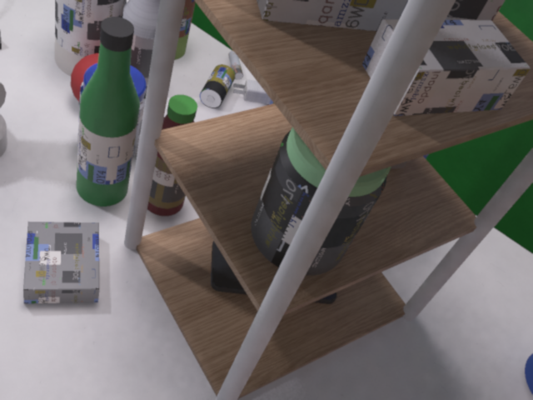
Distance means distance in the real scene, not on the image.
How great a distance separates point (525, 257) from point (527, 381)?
7.62 inches

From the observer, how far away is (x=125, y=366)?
0.633m

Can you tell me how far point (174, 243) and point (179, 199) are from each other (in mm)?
53

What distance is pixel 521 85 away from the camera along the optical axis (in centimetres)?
48.7

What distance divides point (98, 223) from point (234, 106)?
301mm

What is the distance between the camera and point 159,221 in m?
0.755

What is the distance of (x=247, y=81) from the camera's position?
921 millimetres

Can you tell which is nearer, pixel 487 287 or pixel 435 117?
pixel 435 117

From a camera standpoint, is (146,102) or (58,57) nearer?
(146,102)

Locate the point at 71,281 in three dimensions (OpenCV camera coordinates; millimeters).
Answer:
(-196, 82, 646)

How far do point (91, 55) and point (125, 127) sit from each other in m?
0.200

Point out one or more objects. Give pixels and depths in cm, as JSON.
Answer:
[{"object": "battery", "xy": [217, 86], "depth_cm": 88.3}, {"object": "plug", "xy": [252, 92], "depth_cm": 91.3}]

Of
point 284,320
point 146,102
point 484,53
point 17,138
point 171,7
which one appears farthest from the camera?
point 17,138

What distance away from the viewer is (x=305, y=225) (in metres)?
0.404

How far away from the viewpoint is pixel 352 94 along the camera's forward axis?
427 millimetres

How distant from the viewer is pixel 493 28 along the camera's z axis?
0.450 meters

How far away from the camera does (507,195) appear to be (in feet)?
1.921

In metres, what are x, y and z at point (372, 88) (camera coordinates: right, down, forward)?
(0.053, -0.055, 0.319)
